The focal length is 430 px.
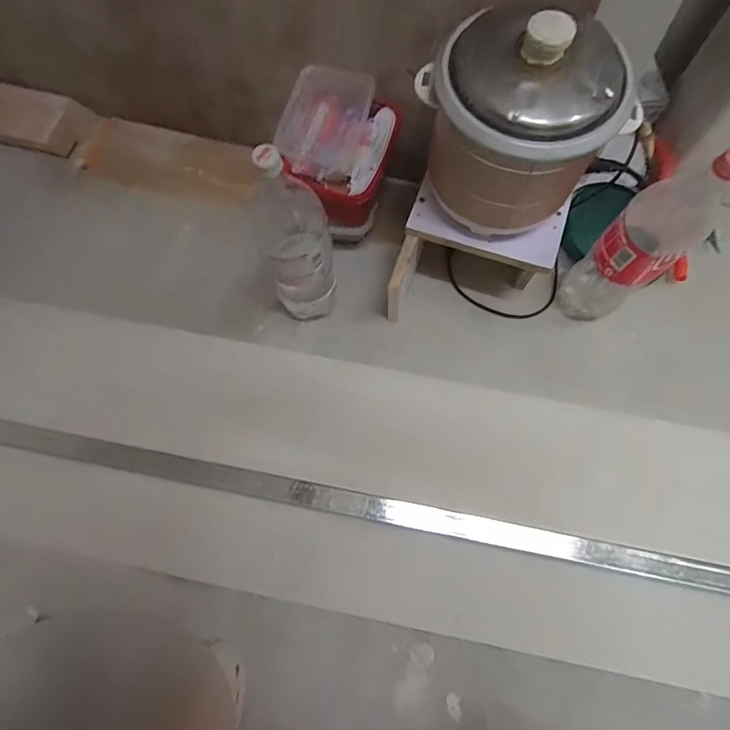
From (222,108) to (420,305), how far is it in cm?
55.5

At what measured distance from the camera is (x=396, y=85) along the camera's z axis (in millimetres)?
708

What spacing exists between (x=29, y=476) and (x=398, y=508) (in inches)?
23.43

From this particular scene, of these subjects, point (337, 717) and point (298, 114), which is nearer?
point (337, 717)

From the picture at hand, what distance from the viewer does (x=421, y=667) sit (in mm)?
617

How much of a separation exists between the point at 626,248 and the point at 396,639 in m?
0.637

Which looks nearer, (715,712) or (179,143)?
(715,712)

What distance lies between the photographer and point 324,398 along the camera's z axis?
2.323 ft

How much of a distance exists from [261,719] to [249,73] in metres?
1.018

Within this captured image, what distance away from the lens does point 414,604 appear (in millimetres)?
637

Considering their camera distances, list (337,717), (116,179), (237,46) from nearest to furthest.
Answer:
1. (337,717)
2. (237,46)
3. (116,179)

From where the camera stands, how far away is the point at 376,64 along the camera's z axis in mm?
693

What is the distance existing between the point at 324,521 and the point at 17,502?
0.493 m

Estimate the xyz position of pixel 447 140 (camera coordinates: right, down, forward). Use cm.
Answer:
(11.2, -30.0, 58.4)

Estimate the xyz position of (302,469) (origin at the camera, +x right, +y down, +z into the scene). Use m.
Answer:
(-0.100, 0.169, 0.691)

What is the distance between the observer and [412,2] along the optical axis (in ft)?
2.044

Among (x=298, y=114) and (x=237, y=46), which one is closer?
(x=298, y=114)

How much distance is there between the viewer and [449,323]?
0.746 metres

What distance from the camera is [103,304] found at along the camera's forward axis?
36.82 inches

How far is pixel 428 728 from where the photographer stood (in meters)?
0.597

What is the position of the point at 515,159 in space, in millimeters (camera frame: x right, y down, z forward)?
(172, -233, 494)

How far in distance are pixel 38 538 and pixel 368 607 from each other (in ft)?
1.747

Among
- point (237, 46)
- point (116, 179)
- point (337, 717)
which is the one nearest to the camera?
point (337, 717)
